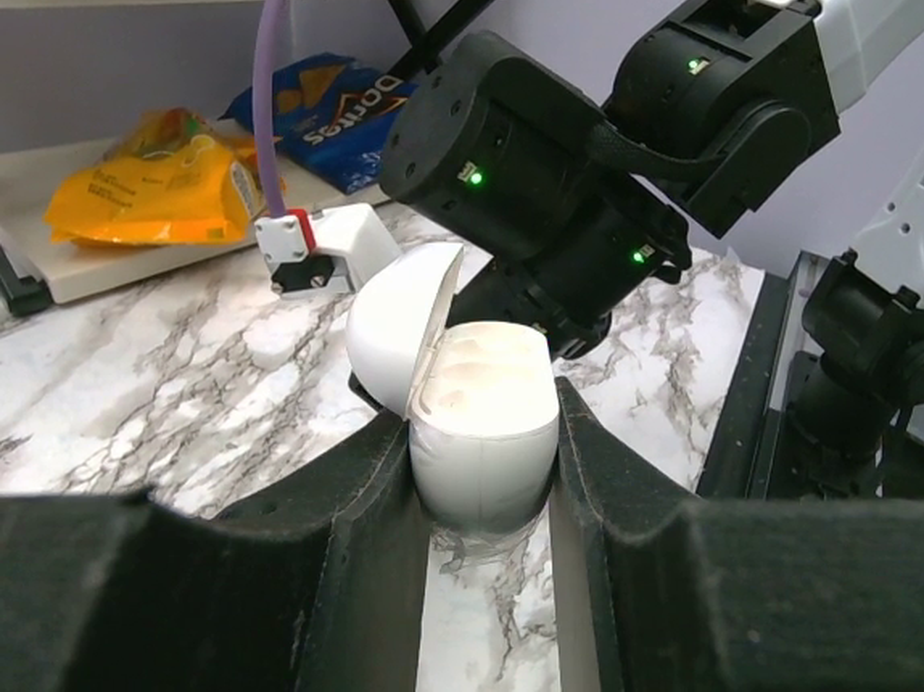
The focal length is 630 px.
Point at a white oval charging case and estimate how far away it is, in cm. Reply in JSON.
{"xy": [474, 390], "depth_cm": 10.5}
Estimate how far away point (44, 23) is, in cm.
59.2
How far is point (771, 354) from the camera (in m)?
0.572
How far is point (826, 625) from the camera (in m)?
0.031
